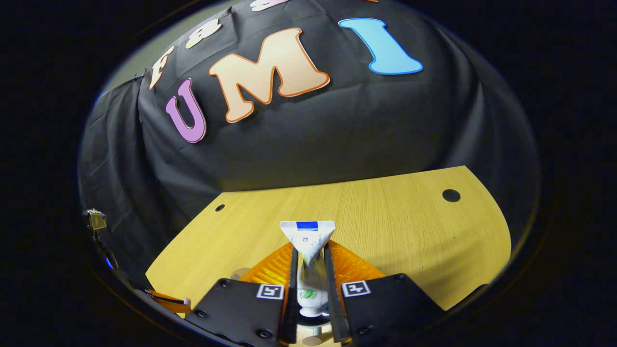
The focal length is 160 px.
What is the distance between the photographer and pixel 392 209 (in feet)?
1.052

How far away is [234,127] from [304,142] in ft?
0.922

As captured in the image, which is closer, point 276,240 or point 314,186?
point 276,240

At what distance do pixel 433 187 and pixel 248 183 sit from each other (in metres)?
0.683

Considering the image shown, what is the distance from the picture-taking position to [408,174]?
1.373 ft

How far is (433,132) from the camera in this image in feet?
1.141

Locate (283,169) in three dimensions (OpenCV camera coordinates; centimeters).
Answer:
(-9.5, -3.3, 55.8)

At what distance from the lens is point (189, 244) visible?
0.400m

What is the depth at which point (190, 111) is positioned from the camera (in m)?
0.469

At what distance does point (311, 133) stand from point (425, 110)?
0.375 meters

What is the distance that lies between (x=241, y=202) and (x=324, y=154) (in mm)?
407

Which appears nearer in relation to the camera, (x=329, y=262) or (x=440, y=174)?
(x=329, y=262)

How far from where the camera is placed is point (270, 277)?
78 millimetres

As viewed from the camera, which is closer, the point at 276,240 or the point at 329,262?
the point at 329,262

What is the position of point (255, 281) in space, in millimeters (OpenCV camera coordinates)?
(-34, 74, 72)

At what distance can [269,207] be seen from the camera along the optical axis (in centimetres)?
50.5

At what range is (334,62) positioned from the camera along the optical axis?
0.326 meters

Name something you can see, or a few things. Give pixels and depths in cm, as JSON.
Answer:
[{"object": "tube", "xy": [307, 241], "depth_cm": 11.1}]
